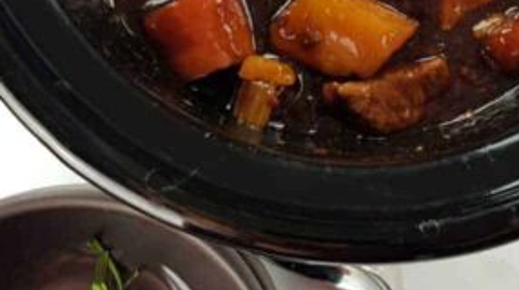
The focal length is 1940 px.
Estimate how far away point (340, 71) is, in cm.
63.6
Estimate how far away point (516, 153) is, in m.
0.594
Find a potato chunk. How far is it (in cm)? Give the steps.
Pixel: (340, 31)
Opposite edges: (273, 24), (411, 37)
Size in the image = √((411 − 273)² + (37 − 24)²) = 139 px
Physical size ≈ 4.5 cm
Distance from the camera = focal length × physical size ÷ size in the image = 1940 × 4.5 ÷ 139 = 62.8 cm
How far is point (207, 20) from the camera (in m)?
0.632
